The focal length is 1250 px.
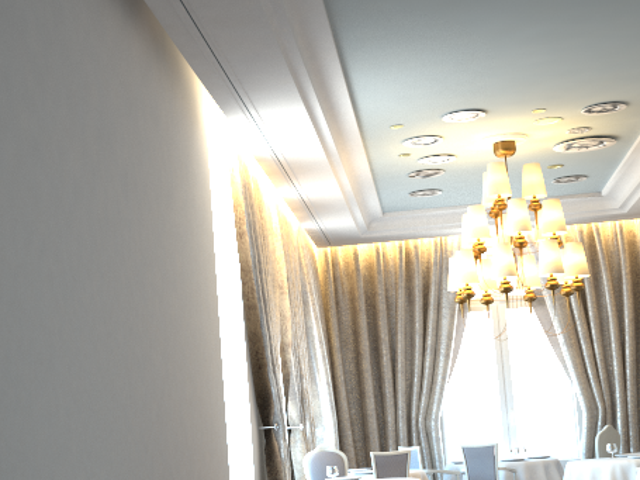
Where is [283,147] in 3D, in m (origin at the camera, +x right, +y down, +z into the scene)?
(-0.35, -0.88, 11.91)

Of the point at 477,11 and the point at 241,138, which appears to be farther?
the point at 241,138

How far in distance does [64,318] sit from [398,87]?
5.74 metres

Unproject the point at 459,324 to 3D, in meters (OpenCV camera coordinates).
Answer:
(2.00, 1.23, 18.32)

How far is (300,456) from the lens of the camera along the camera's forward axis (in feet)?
47.8

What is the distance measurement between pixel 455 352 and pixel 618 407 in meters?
2.34

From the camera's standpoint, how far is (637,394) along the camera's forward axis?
708 inches

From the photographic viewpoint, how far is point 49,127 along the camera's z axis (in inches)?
243

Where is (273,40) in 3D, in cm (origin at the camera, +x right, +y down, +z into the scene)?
(-33, -138, 871)

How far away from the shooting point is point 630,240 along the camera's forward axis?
18295 millimetres

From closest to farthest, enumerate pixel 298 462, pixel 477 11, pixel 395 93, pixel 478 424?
pixel 477 11 < pixel 395 93 < pixel 298 462 < pixel 478 424

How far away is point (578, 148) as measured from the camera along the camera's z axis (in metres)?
14.3

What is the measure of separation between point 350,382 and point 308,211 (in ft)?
12.7

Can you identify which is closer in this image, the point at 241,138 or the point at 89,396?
the point at 89,396

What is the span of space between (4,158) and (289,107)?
5.27 metres

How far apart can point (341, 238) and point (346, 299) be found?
47.9 inches

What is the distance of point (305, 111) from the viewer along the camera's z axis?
1070 centimetres

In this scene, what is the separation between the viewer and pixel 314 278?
17.4m

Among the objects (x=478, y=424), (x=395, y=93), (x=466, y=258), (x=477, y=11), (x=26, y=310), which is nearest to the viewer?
(x=26, y=310)

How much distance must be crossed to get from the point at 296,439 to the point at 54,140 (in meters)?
8.98

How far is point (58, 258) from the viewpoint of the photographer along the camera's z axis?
6.09m

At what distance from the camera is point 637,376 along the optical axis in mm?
18034

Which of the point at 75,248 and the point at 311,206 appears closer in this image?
the point at 75,248
